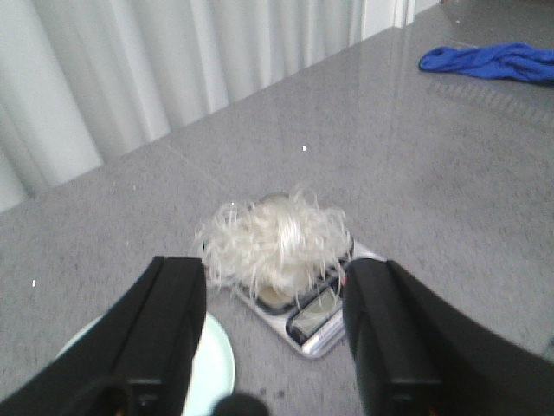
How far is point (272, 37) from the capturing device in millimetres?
835

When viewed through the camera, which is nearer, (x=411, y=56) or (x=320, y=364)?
(x=320, y=364)

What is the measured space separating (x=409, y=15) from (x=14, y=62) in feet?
2.946

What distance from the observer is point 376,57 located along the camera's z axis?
953 mm

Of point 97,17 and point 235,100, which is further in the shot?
point 235,100

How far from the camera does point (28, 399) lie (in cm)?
6.4

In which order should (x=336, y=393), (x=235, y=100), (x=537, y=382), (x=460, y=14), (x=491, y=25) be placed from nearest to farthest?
(x=537, y=382) < (x=336, y=393) < (x=235, y=100) < (x=491, y=25) < (x=460, y=14)

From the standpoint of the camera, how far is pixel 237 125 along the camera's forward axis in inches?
30.63

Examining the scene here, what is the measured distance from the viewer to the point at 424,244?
52.8 centimetres

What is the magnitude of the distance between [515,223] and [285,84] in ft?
1.707

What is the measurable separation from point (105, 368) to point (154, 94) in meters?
0.695

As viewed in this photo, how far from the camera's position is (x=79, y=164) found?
688 mm

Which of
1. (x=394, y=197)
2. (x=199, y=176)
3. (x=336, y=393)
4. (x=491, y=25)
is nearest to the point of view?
(x=336, y=393)

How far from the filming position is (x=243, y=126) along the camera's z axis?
30.47 inches

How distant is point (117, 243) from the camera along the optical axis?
1.867 feet

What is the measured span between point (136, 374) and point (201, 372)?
0.377m

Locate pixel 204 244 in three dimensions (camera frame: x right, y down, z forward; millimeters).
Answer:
(-86, 66, 502)

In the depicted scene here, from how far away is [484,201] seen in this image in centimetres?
57.9

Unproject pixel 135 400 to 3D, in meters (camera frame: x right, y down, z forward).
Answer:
(-0.024, 0.036, 0.073)

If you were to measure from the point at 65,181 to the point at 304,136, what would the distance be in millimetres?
399

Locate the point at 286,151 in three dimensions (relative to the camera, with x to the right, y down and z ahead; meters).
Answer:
(0.015, -0.062, 0.703)

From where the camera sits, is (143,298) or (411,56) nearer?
(143,298)

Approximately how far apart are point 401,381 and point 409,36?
3.528ft
